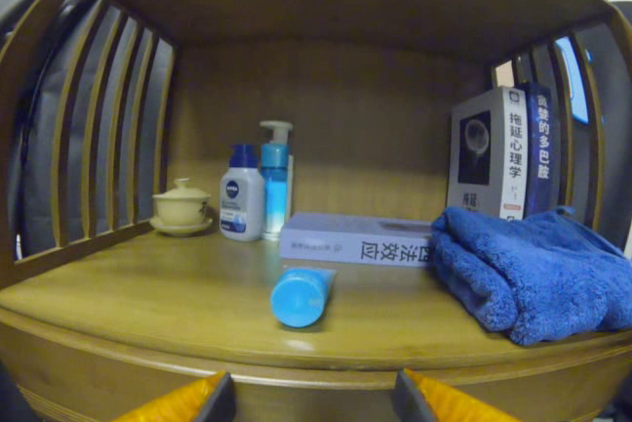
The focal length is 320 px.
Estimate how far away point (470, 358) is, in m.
0.16
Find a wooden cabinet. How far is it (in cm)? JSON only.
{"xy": [98, 374], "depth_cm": 14.4}
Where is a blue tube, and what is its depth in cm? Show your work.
Location: (300, 296)
Edge pixels: (272, 290), (327, 303)
Span in pixels = sqrt((327 - 272)^2 + (303 - 290)^2) = 57 px
Physical span: about 3.2 cm
Distance = focal length * physical span / span in pixels = 320 * 3.2 / 57 = 18.0 cm
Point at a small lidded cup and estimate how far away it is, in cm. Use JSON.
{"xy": [181, 205], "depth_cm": 38.3}
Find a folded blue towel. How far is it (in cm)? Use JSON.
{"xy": [541, 271], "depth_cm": 15.9}
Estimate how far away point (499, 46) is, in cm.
31.6
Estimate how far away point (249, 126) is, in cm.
45.1
